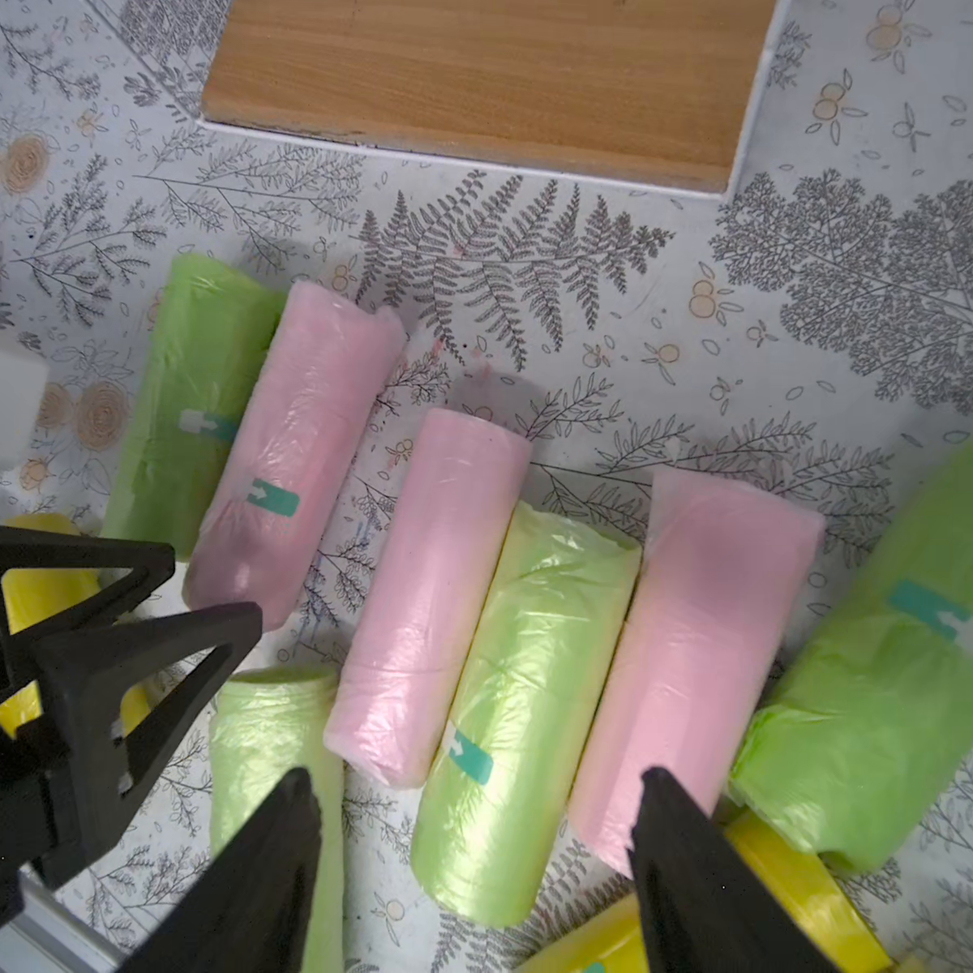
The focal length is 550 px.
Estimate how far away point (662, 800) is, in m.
0.085
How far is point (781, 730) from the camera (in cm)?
18.9
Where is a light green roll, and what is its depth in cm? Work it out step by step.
Pixel: (527, 700)
Opposite edges: (454, 698), (586, 740)
Size in pixels = sqrt((586 - 454)^2 + (740 - 698)^2) = 139 px
True size ≈ 5.2 cm
Distance from the camera = focal length * true size / size in pixels = 550 * 5.2 / 139 = 20.6 cm
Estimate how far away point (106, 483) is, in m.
0.314
